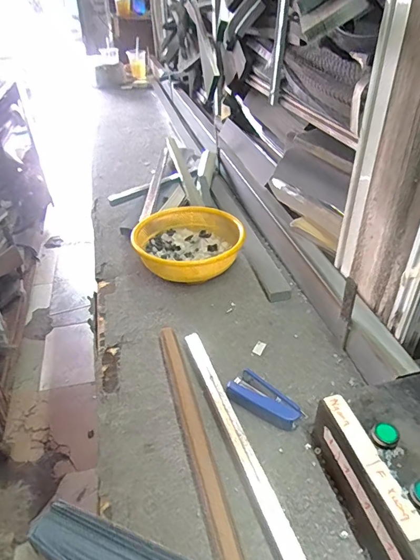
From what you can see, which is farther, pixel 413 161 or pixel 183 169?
pixel 183 169

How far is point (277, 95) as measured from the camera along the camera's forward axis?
3.203ft

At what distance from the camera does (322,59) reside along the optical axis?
0.692 m

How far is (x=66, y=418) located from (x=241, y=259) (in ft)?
3.901

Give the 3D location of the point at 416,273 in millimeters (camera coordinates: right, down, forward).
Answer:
(271, -9, 535)

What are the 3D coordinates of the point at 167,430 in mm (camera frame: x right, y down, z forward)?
(-60, 211, 572)

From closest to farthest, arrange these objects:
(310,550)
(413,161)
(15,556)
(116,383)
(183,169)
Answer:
(310,550) < (413,161) < (116,383) < (183,169) < (15,556)

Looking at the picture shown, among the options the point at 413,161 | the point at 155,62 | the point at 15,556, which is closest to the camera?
the point at 413,161

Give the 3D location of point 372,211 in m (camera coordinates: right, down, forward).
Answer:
(0.241, -0.102, 0.605)

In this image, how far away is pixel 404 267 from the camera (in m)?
0.555

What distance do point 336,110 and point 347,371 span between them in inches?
17.03

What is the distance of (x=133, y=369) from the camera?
0.656 m

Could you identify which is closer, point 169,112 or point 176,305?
point 176,305

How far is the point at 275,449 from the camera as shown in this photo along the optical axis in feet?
1.782

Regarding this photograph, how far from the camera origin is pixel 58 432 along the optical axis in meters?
1.616

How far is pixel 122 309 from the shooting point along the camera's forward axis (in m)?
0.776

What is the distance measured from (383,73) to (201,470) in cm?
56.2

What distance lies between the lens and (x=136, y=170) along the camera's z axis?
1.333m

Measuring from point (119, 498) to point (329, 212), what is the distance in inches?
23.59

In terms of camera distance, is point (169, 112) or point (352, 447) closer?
point (352, 447)

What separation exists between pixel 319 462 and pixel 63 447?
1259 millimetres

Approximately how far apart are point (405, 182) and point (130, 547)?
492 millimetres

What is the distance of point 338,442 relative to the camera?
47.7cm
